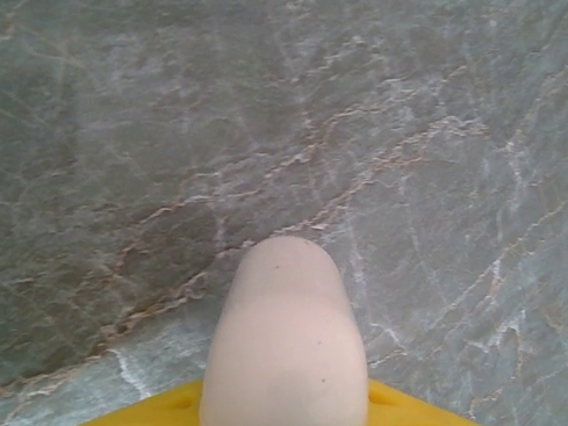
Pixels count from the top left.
Prompt: 6.8 cm: is point column 439, row 360 farther than that from the camera?
Response: yes

Prompt: How far is point column 365, row 24 from me, looking through this camera in centimeters?
Response: 12.4 cm

Prompt: How far away from the viewer does point column 159, row 45 sit in centimeters?
Response: 9.7 cm

Prompt: please estimate depth for point column 112, row 132
In centimeters, please.
Response: 9.5 cm

Prompt: Which is further off, point column 114, row 351 or point column 560, row 349?
Response: point column 560, row 349

Prompt: What's the camera's distance to point column 274, row 64 in centimeters?
Response: 11.2 cm

